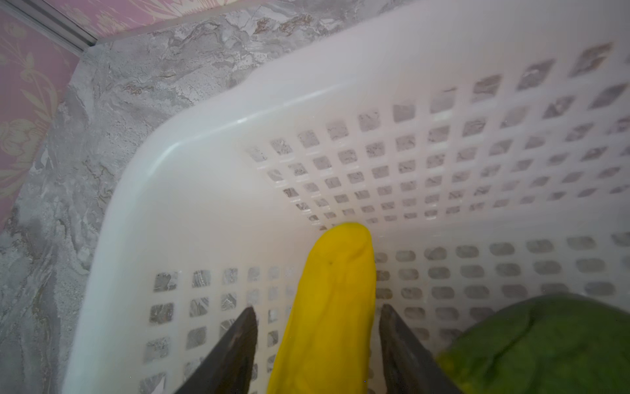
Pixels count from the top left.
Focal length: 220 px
Please determine how far apart the spot at pixel (471,350) and the spot at pixel (334,302) are.
(A) 0.044 m (B) 0.106 m (C) 0.069 m
Answer:
C
distance from camera to the spot at pixel (471,350)?
(A) 0.053 m (B) 0.103 m
Answer:
B
Less than 0.2 m from the camera: is that where the spot at pixel (159,160) is?
(A) Yes (B) No
Answer:
A
I want to know how far the spot at pixel (222,319) is from the spot at pixel (528,249).
(A) 0.260 m (B) 0.151 m
Answer:
B
